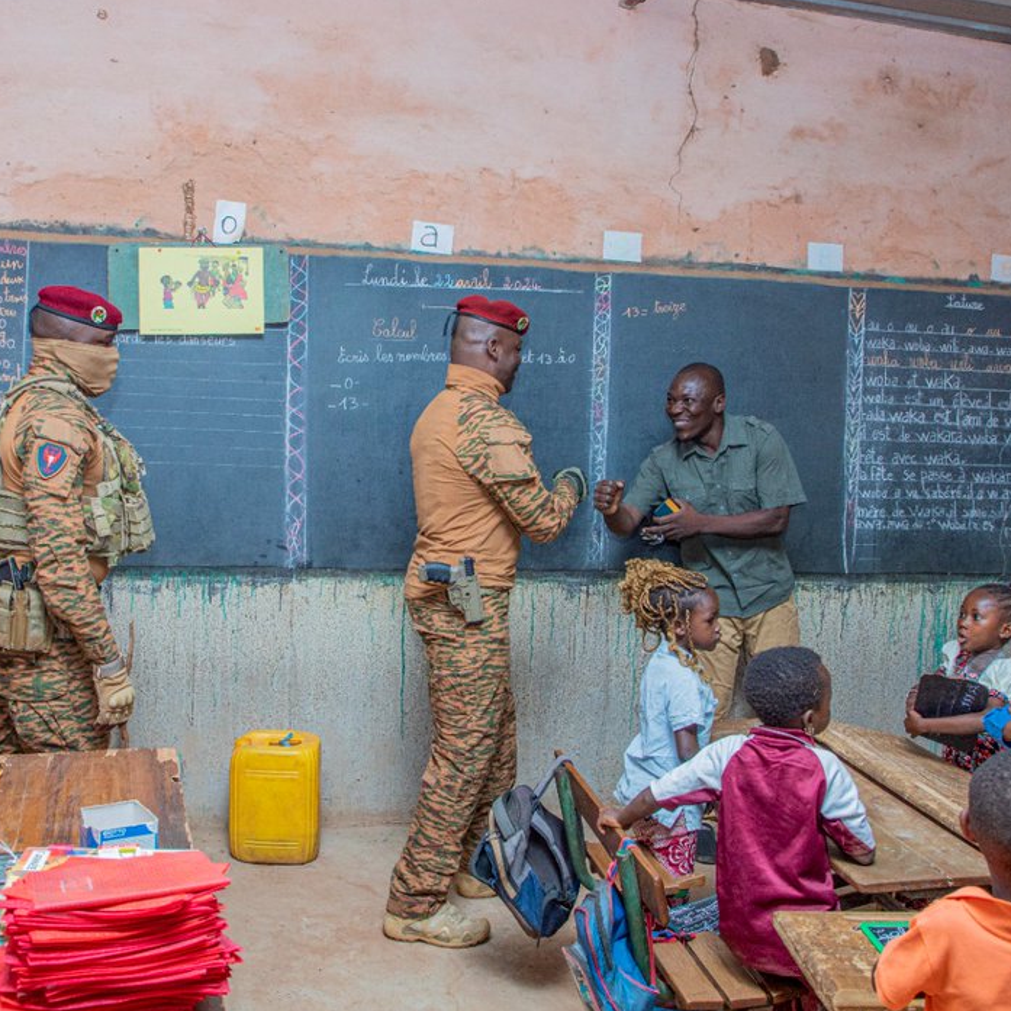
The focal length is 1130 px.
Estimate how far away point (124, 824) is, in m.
2.318
